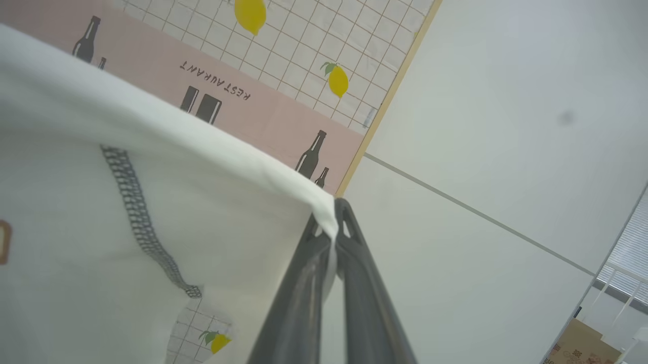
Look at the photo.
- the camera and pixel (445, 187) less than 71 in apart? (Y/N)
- Y
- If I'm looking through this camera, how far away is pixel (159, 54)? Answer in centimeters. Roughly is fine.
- 48 cm
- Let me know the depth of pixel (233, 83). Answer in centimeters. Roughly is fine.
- 49 cm
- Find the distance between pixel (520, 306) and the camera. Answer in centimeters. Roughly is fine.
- 92 cm
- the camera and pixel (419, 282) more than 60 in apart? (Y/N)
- N
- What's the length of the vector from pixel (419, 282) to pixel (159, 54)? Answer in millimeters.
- 973 mm
